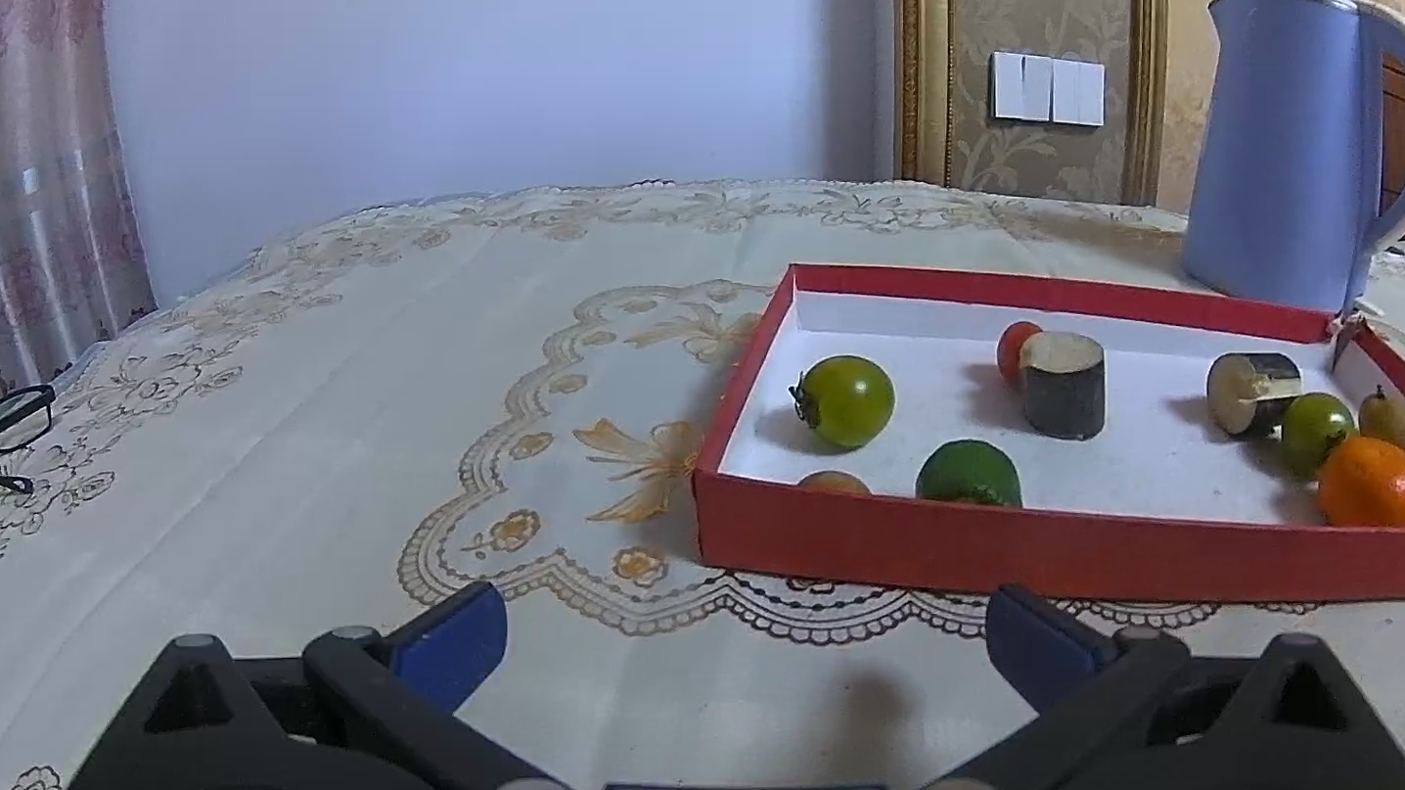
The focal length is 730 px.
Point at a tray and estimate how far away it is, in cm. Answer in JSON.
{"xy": [1122, 496], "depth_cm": 23.1}
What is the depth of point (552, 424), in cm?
28.5
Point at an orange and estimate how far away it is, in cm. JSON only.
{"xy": [1367, 484], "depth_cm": 18.3}
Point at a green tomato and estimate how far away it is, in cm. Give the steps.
Location: (845, 399)
Edges: (814, 366), (879, 431)
Span in pixels = sqrt((879 - 814)**2 + (431 - 366)**2) = 92 px
Real span ~ 3.2 cm
Depth = focal length * real span / span in pixels = 730 * 3.2 / 92 = 25.4 cm
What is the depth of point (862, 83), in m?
0.91
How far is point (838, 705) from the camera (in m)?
0.17
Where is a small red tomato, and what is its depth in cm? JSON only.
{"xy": [1019, 338], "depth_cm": 28.7}
